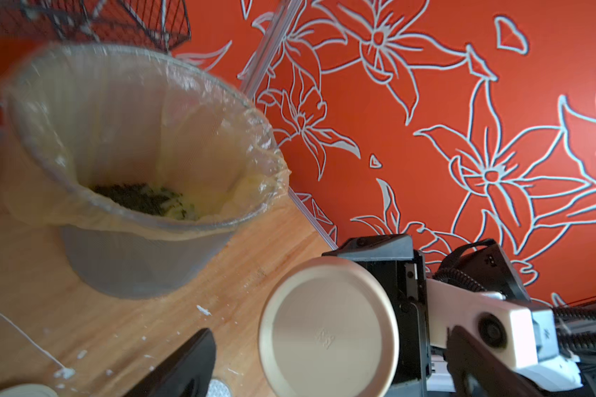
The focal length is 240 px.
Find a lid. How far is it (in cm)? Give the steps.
Position in the image: (328, 327)
Endpoints: (258, 339), (398, 339)
Span in the image = 398 - 258 = 140 px
Actual span ≈ 8.0 cm
Distance from the camera = focal length · actual span / span in the image = 240 · 8.0 / 140 = 13.7 cm
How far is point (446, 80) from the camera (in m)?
0.534
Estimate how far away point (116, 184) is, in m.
0.432
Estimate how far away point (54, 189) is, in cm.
18.9
